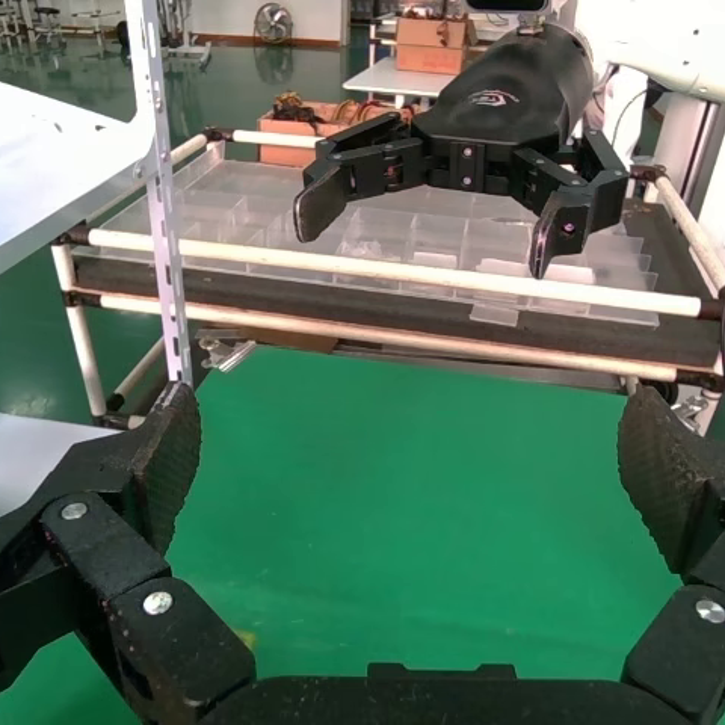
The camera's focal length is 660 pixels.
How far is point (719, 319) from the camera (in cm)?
92.9
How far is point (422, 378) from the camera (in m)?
0.837
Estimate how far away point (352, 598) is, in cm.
55.6
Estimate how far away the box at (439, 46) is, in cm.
423.0
